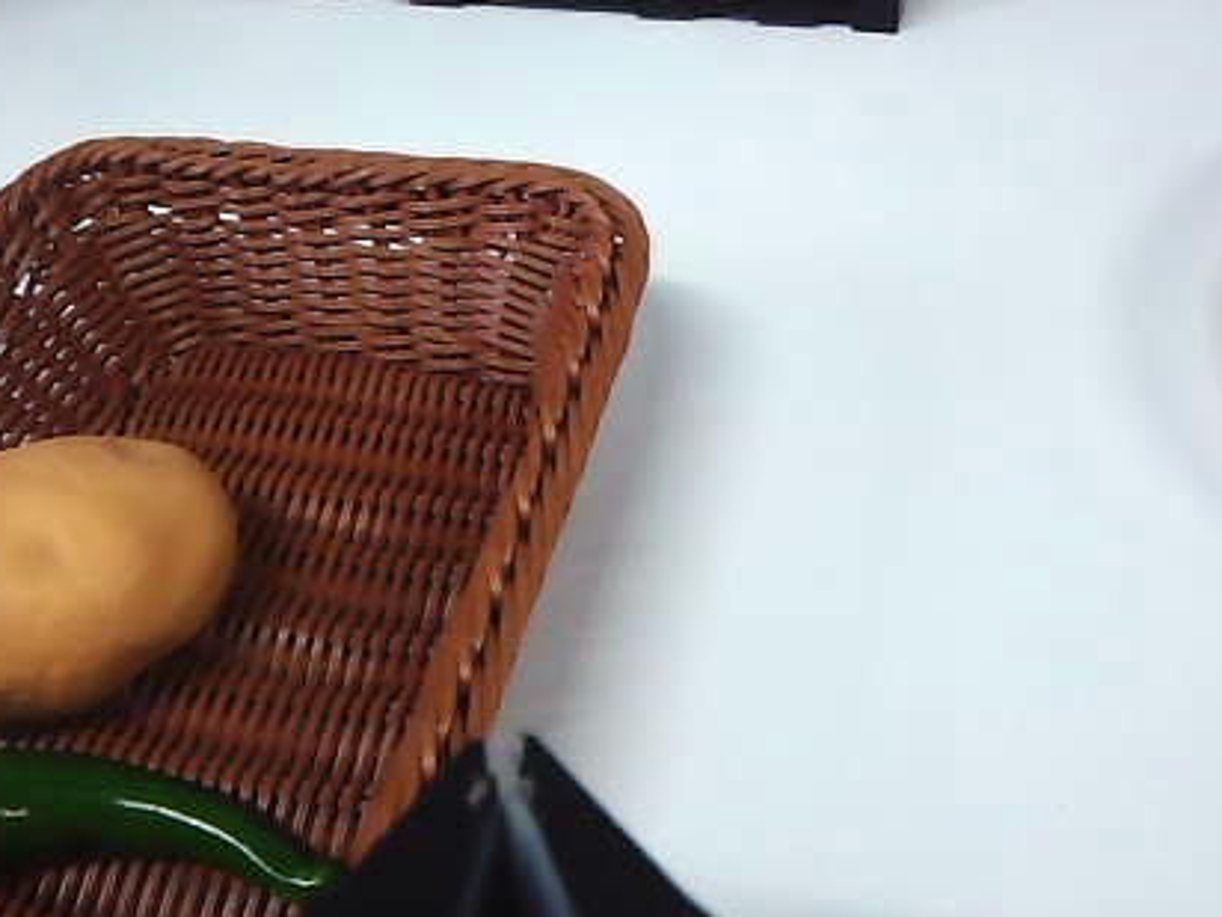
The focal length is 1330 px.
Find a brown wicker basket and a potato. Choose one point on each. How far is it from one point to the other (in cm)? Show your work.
Brown wicker basket: pixel (384, 339), depth ≈ 39.5 cm
Potato: pixel (37, 571), depth ≈ 29.7 cm
Offset in the image plane ≈ 9.4 cm
Depth offset = 39.5 - 29.7 = 9.8 cm
Straight-line distance = √(offset in the image plane² + depth offset²) = √(9.4² + 9.8²) = 13.6 cm
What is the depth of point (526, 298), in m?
0.370
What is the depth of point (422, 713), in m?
0.268
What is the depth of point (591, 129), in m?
0.475
